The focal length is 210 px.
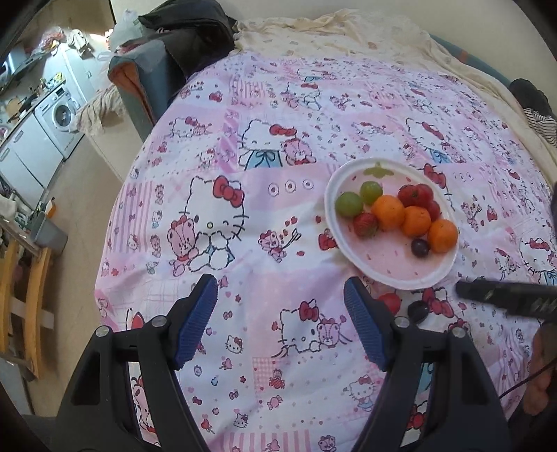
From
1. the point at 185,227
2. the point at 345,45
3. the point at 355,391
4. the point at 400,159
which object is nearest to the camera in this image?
the point at 355,391

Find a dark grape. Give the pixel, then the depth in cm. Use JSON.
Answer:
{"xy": [417, 311], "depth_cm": 18.3}

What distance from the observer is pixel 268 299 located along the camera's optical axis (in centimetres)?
19.7

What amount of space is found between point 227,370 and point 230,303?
0.226 ft

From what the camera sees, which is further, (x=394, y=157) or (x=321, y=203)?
(x=394, y=157)

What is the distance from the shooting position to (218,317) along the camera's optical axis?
0.18m

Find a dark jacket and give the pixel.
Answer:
[188,24]

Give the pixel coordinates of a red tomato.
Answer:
(389, 301)

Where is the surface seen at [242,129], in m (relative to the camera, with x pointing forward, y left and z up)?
(0.332, 0.063, 0.157)

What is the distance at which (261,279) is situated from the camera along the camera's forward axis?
207 mm

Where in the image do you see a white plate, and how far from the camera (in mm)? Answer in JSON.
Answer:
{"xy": [393, 274], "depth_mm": 215}

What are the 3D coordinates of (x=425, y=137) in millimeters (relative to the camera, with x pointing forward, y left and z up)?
(330, -290, 170)

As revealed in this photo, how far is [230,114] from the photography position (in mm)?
342

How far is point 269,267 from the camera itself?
0.21 meters

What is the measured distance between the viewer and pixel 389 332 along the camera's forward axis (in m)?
0.07

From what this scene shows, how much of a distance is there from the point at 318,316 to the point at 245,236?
0.402 ft

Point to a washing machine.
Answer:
(57, 111)

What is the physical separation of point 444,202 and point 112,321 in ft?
1.56

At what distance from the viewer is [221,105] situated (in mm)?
352

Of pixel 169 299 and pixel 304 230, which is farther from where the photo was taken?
pixel 304 230

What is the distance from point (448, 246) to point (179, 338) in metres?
0.28

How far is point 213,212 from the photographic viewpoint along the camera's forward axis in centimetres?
24.8
